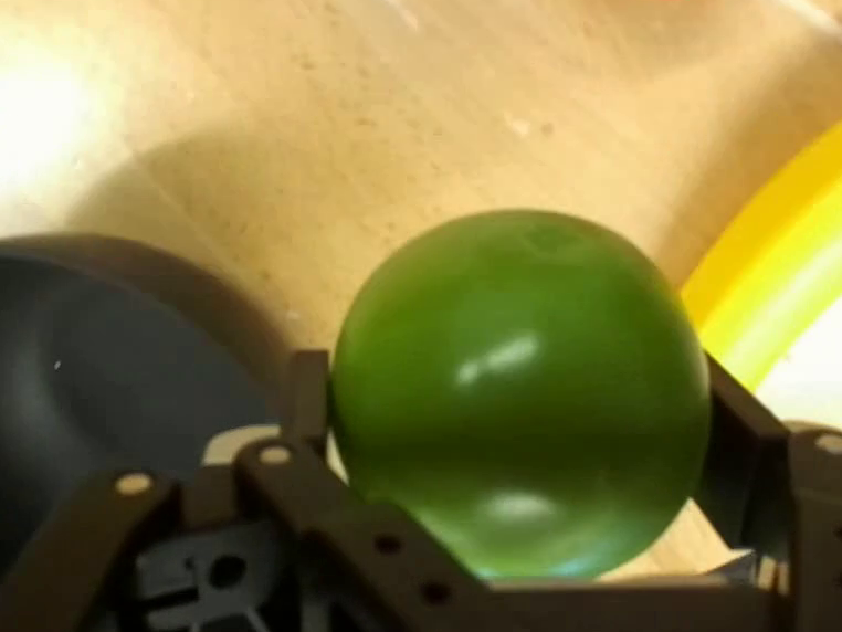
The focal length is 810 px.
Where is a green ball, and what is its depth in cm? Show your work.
Location: (521, 379)
Edges: (332, 394), (708, 394)
Apparent size = 708 - 332 = 376 px
Real size ≈ 6.6 cm
Distance from the camera = focal length * real size / apparent size = 810 * 6.6 / 376 = 14.2 cm
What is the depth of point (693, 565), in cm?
31.6
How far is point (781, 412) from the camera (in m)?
0.271
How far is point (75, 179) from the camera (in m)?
0.283
